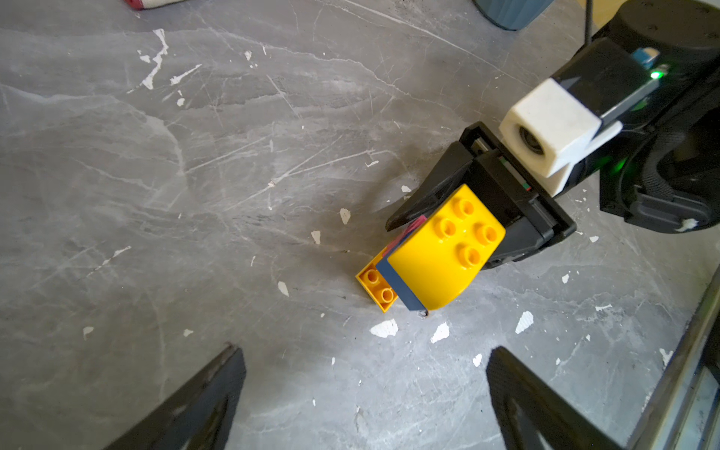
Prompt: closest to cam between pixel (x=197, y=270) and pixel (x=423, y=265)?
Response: pixel (x=423, y=265)

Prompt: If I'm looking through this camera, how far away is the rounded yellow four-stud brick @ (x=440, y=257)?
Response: 12.4 cm

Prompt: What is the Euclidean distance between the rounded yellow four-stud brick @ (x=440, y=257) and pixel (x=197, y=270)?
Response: 15.6 cm

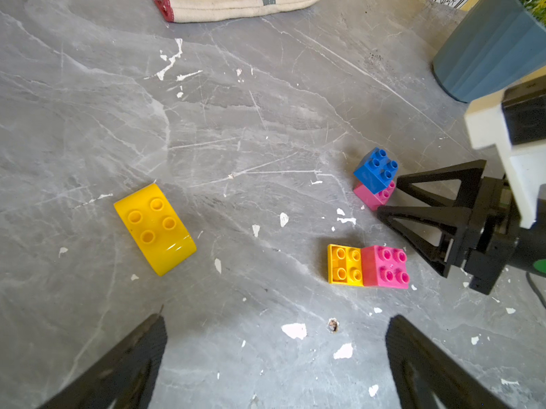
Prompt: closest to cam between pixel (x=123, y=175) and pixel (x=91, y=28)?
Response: pixel (x=123, y=175)

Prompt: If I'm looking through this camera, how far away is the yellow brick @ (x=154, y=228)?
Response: 16.5 cm

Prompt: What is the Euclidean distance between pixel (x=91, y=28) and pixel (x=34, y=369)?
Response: 26.9 cm

